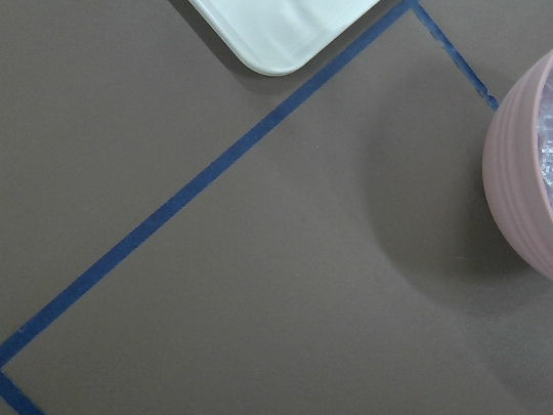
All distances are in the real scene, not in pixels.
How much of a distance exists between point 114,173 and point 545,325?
353 millimetres

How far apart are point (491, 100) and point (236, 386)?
1.005ft

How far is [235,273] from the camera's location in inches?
12.48

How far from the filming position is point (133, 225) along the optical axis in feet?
0.988

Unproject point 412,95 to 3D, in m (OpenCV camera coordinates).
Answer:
(0.108, -0.089, 0.379)

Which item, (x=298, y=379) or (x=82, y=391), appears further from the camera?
(x=298, y=379)

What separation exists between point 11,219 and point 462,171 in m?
0.325

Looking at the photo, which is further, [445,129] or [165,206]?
[445,129]

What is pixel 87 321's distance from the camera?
0.286 meters

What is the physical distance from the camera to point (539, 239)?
0.312 meters

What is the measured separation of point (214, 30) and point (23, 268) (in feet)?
0.651

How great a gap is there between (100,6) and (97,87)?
5.6 centimetres

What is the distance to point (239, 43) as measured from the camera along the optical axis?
1.091 feet

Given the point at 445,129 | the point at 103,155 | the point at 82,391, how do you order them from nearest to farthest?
the point at 82,391
the point at 103,155
the point at 445,129

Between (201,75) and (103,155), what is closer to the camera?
(103,155)

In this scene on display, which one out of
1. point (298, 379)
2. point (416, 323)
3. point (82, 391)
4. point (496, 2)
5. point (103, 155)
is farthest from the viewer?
point (496, 2)

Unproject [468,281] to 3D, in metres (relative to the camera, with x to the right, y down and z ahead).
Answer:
(0.149, 0.057, 0.372)

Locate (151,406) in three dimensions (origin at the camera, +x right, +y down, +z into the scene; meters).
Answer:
(-0.076, 0.121, 0.291)

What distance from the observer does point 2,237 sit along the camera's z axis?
27.8 centimetres

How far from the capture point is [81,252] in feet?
0.951

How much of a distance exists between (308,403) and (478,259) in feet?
0.569

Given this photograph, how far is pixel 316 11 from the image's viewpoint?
1.177ft

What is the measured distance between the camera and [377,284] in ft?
1.141
